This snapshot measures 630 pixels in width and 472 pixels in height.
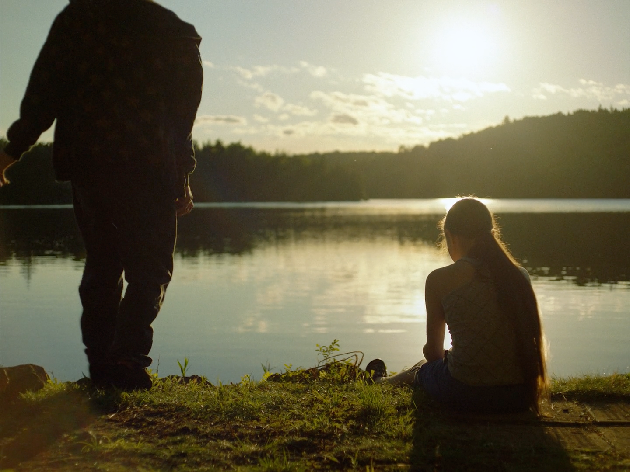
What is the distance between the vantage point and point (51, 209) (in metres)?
69.8

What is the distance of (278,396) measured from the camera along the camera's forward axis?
3359 millimetres

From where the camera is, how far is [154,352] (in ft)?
29.2

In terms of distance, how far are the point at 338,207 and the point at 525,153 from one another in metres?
23.7

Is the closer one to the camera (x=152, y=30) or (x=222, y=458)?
(x=222, y=458)

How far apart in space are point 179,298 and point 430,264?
9.28 m

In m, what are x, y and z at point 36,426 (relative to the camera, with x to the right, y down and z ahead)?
(-1.22, 0.84, 2.68)

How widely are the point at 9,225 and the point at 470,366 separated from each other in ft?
140

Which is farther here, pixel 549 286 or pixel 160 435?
pixel 549 286

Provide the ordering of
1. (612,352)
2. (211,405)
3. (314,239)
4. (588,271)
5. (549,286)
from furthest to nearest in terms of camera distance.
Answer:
(314,239), (588,271), (549,286), (612,352), (211,405)

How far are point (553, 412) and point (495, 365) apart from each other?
0.47 meters

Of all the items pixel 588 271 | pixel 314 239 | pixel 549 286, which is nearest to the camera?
pixel 549 286

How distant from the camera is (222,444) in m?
2.62

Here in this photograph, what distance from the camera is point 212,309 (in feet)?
39.5

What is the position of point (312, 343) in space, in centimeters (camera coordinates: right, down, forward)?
(-4, 166, 947)

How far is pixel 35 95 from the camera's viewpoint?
307cm

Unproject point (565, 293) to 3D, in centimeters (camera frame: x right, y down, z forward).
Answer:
(558, 127, 1359)

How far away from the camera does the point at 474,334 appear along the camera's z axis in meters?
3.17

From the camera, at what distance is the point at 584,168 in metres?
73.4

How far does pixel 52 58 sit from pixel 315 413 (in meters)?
2.22

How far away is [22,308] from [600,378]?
10898 mm

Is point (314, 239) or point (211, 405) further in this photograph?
point (314, 239)

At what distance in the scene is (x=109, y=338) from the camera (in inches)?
133
